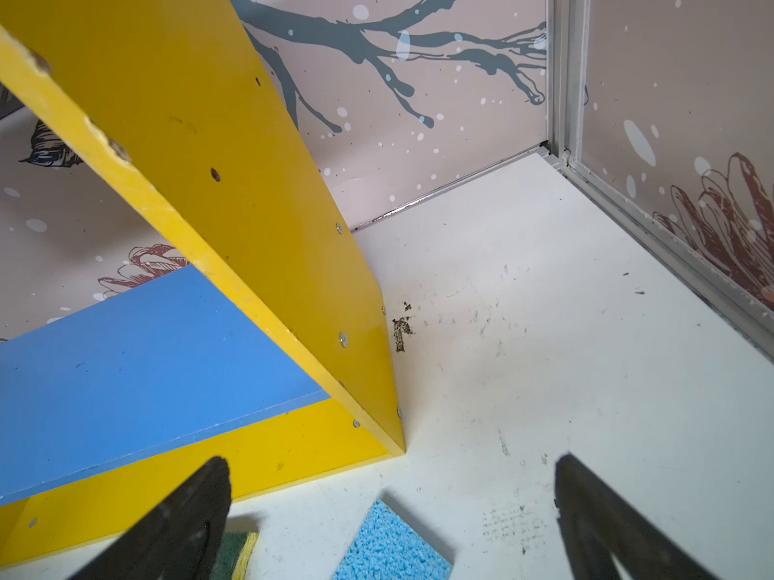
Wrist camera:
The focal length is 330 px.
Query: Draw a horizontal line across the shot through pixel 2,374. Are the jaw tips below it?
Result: Yes.
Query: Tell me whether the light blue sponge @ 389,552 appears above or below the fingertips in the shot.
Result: Below.
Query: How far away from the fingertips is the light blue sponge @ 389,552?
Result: 0.218 m.
